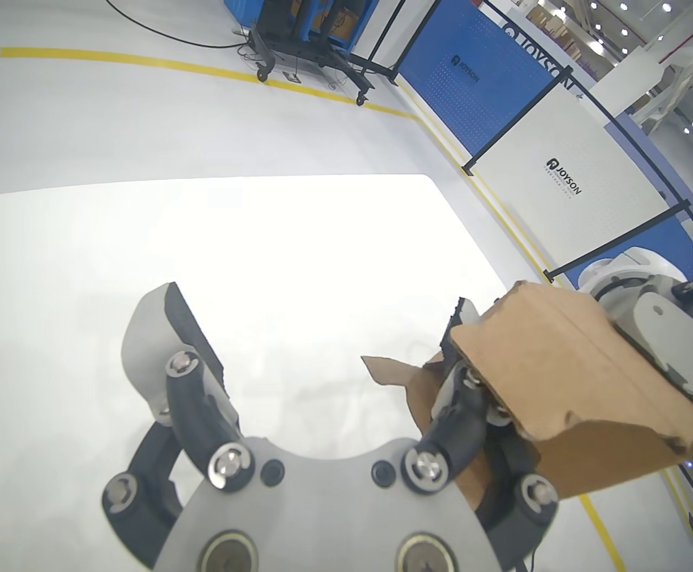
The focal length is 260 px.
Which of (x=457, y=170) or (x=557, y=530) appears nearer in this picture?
(x=557, y=530)

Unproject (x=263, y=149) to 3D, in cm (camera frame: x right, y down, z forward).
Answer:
(-36.9, -76.4, 139.4)

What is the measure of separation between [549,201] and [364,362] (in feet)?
10.217

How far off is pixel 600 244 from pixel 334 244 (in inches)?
122.60

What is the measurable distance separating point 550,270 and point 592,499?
2021mm

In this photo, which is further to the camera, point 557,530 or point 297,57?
point 297,57

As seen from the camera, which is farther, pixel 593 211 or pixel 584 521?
pixel 593 211

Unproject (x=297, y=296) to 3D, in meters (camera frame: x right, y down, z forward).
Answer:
(-0.044, 0.009, 0.335)

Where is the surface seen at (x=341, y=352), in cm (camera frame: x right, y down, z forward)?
(1.3, 8.0, 33.3)

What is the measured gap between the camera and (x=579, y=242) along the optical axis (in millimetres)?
2361

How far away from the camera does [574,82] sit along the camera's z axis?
2.076m

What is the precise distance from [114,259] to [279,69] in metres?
2.362

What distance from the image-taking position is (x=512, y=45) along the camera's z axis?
223.6cm

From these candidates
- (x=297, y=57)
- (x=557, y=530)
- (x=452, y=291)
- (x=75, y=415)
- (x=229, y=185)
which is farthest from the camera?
(x=297, y=57)

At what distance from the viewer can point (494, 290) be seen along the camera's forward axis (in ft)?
2.034

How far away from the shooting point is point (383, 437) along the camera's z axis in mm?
308

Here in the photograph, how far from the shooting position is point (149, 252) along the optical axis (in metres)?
0.265

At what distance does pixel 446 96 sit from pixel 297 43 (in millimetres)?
1782

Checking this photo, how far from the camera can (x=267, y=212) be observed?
1.205 feet

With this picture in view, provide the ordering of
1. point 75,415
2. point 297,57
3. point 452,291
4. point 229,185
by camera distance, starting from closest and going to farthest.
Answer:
point 75,415 → point 229,185 → point 452,291 → point 297,57

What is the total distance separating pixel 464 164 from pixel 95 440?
11.289 feet

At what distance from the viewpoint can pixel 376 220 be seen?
492mm

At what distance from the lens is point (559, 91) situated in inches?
83.92
